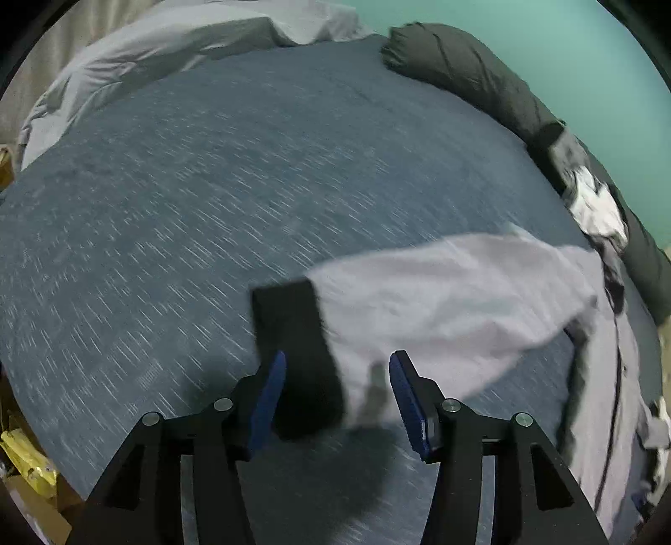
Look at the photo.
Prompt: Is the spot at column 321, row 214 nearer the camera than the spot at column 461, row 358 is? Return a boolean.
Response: false

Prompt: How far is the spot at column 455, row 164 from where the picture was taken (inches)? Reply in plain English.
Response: Close to 13.8 in.

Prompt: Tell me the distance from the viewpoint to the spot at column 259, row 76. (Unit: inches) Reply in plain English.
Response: It's about 13.1 in away.

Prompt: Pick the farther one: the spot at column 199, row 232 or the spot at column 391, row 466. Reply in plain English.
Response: It's the spot at column 199, row 232.

